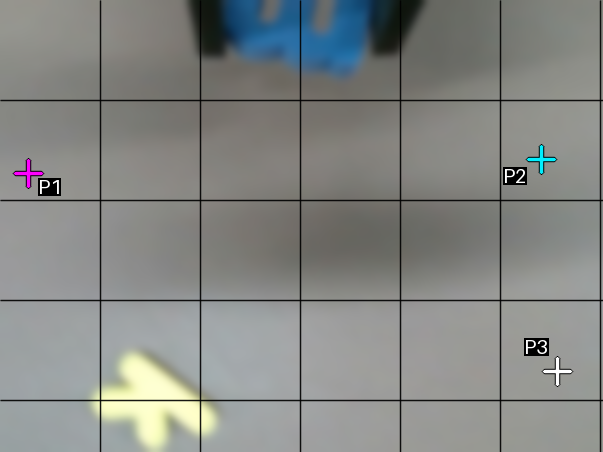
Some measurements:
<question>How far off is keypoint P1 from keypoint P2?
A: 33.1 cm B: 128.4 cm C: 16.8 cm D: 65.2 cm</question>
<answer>C</answer>
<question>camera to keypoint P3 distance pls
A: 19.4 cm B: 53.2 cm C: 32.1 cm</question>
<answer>A</answer>
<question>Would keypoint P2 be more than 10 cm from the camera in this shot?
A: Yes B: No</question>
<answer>A</answer>
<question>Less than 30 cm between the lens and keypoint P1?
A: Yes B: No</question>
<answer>A</answer>
